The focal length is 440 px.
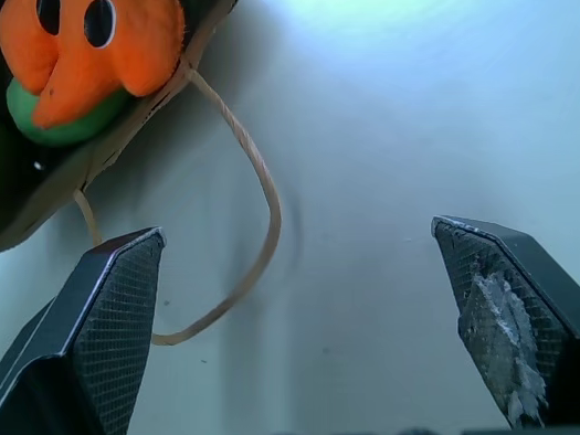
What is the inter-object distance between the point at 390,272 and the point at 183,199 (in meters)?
0.103

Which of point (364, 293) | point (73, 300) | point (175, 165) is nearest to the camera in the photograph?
point (73, 300)

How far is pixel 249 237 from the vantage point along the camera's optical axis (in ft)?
0.562

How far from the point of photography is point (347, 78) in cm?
18.0

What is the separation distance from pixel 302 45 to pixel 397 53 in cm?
4.8

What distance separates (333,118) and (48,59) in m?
0.138

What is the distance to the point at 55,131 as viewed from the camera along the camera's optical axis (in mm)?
212

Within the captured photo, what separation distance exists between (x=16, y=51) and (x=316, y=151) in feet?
0.496

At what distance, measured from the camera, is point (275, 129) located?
18.7 cm

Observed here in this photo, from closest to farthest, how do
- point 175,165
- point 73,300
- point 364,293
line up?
1. point 73,300
2. point 364,293
3. point 175,165

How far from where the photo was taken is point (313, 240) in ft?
0.517

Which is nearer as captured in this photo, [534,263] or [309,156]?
[534,263]

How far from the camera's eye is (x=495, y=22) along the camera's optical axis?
0.522 feet

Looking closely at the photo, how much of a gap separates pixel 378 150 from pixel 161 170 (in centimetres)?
11.1

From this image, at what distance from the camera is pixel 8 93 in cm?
21.5

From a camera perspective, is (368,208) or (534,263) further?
(368,208)

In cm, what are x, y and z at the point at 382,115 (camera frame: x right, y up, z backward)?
(3.5, 3.8, -16.5)

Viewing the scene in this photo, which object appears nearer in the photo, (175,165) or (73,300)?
(73,300)

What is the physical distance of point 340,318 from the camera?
0.462 feet

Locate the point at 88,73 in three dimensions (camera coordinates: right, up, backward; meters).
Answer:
(-0.092, 0.066, -0.192)

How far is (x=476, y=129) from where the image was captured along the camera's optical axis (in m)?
0.145

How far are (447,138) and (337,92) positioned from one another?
0.171ft

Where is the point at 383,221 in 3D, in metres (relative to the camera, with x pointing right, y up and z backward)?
(0.031, -0.001, -0.147)
